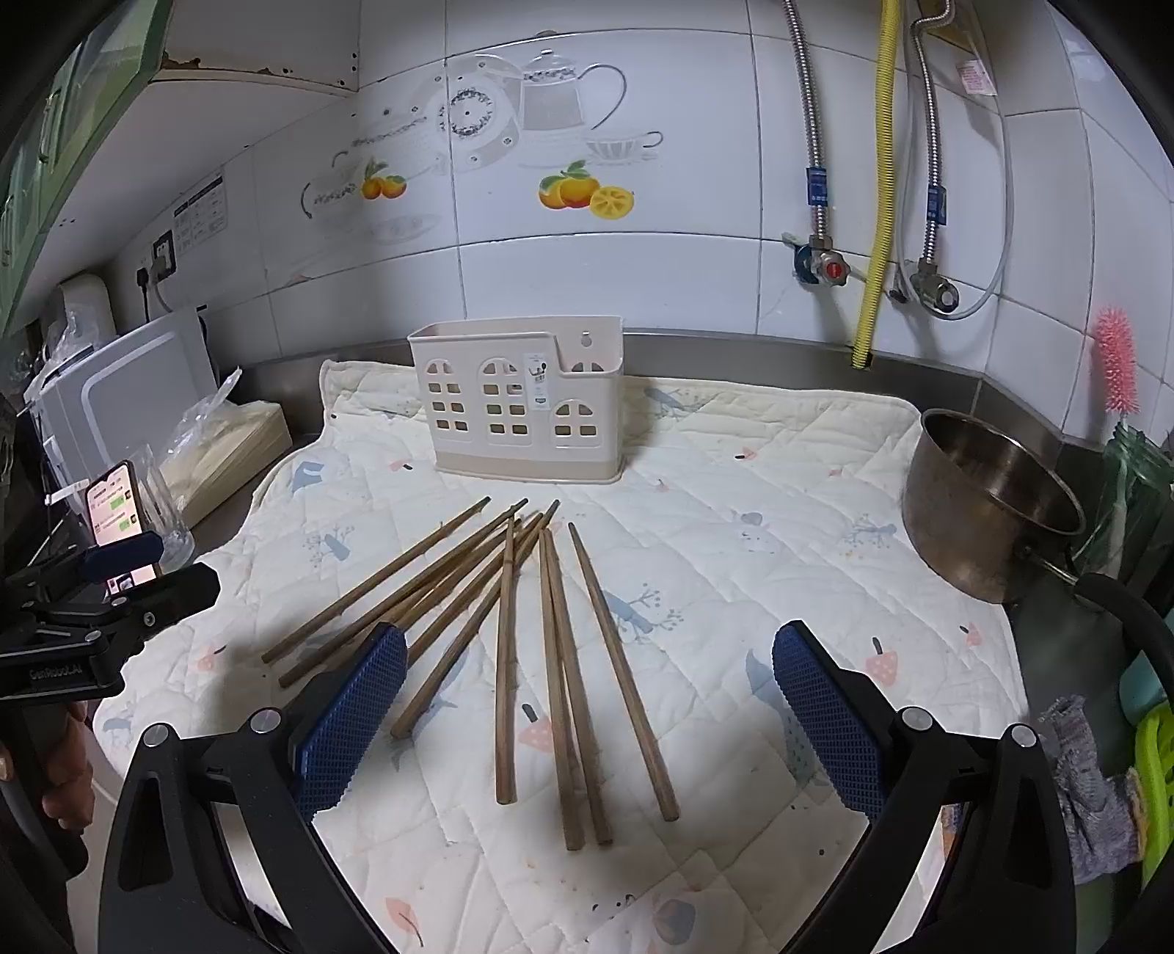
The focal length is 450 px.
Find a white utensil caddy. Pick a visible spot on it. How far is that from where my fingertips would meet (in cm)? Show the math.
Where the fingertips would meet: at (589, 623), depth ≈ 12.9 cm
White utensil caddy: at (519, 398), depth ≈ 38.0 cm
Forward = object depth − fingertip depth = 38.0 − 12.9 = 25.1 cm
Right of the fingertips ≈ -5.8 cm
Down from the fingertips ≈ -12.2 cm
Total distance = √(forward² + right² + down²) = √(25.1² + (-5.8)² + (-12.2)²) = 28.5 cm
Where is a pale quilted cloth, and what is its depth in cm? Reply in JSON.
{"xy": [752, 511], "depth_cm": 36.9}
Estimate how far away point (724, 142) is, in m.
0.333
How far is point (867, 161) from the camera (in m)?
0.299
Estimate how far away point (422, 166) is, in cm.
38.8
